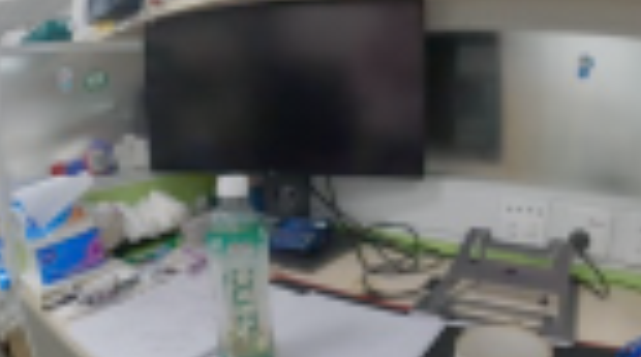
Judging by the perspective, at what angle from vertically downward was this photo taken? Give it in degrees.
About 79 deg

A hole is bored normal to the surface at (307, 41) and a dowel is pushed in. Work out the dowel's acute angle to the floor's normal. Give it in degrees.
About 89 deg

